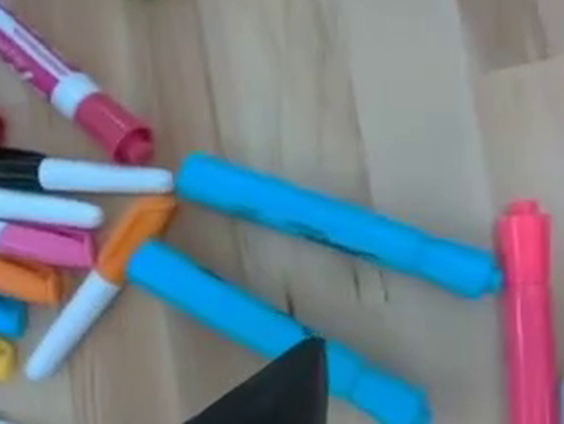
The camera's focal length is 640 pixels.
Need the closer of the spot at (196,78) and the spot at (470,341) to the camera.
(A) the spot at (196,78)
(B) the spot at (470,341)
(B)
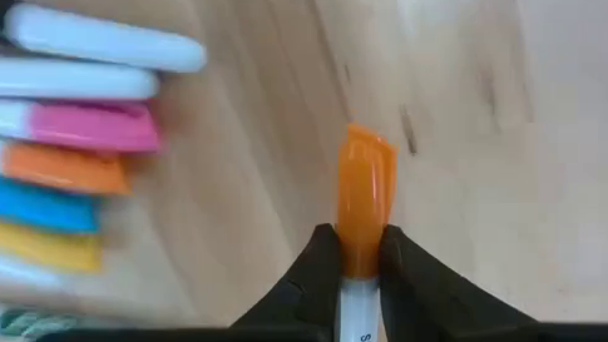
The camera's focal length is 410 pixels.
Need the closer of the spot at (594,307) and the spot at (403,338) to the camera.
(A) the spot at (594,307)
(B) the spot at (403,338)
(B)
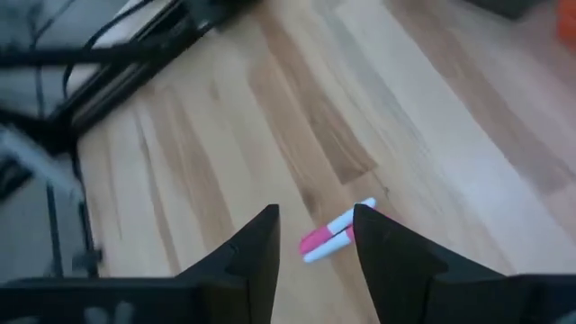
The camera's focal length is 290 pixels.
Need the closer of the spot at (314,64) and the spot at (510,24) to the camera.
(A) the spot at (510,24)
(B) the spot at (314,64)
(A)
